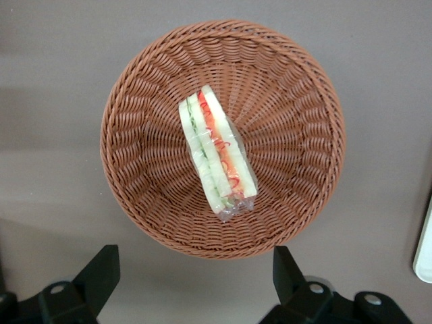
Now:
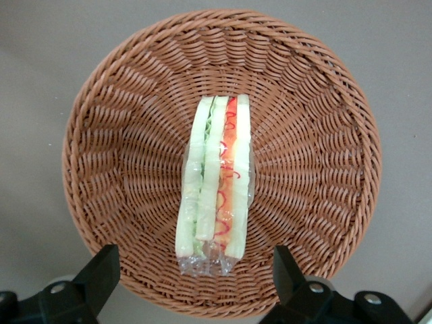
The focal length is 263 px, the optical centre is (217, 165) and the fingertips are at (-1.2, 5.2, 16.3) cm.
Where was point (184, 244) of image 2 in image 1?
[216, 204]
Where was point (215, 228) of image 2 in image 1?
[230, 185]
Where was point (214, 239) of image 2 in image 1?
[233, 191]
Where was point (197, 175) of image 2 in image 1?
[202, 158]
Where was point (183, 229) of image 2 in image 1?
[211, 195]
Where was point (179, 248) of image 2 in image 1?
[214, 208]
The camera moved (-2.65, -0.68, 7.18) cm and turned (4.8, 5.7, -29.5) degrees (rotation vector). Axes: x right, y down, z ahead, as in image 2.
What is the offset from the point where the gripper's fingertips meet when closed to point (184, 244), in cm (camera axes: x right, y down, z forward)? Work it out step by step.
In image 1: (216, 204)
Lens distortion: small
With the camera's turn undone = (216, 204) rotated by (-4.8, -5.7, 29.5) degrees = (165, 214)
Shift in y = 214 - 244 = -30 px
Pixels from centre = 214 - 165 = 49 px
Depth = (focal length * move down - pixels from centre * move ahead) / shift = (263 * (-0.68) - 49 * 7.18) / (-30) = (-178.84 - 351.82) / (-30) = -530.66 / (-30) = 17.7 cm
Right of the camera = (x - centre x) * depth / focal length = (184 - 217) * 17.7 / 263 = -2.2 cm
Down from the camera = (y - centre y) * depth / focal length = (244 - 165) * 17.7 / 263 = 5.3 cm
Offset = (right, down, depth) - fingertips = (-2.2, 5.3, 17.7) - (-1.2, 5.2, 16.3) = (-1.0, 0.1, 1.4) cm
Would closing now pinch that exact spot? maybe
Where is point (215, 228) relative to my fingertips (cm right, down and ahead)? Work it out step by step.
In image 1: (230, 185)
Lens distortion: small
With the camera's turn undone = (230, 185) rotated by (-4.8, -5.7, 29.5) degrees = (188, 204)
Shift in x = 188 - 215 = -27 px
Pixels from centre = 188 - 217 = -29 px
Depth = (focal length * move right - pixels from centre * move ahead) / shift = (263 * (-2.65) - (-29) * 7.18) / (-27) = (-696.95 - (-208.22)) / (-27) = -488.73 / (-27) = 18.1 cm
Right of the camera = (x - centre x) * depth / focal length = (215 - 217) * 18.1 / 263 = -0.1 cm
Down from the camera = (y - centre y) * depth / focal length = (228 - 165) * 18.1 / 263 = 4.3 cm
Offset = (right, down, depth) - fingertips = (-0.1, 4.3, 18.1) - (-1.2, 5.2, 16.3) = (1.1, -0.9, 1.8) cm
Would closing now pinch that exact spot? no
